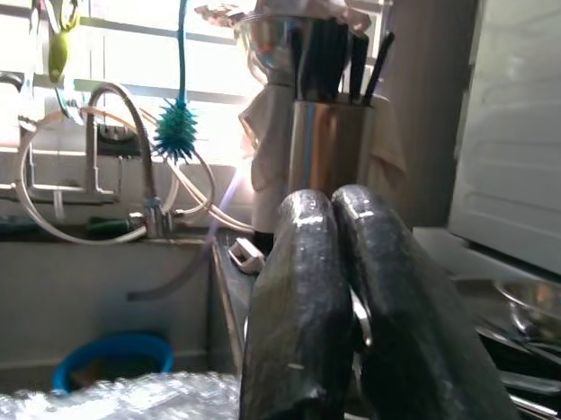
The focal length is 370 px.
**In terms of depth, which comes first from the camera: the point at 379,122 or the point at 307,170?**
The point at 307,170.

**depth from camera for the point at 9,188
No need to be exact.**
56 centimeters.

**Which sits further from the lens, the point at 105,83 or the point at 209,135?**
The point at 209,135.

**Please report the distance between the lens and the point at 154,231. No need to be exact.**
47 centimeters.

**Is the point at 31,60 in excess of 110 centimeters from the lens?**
No.

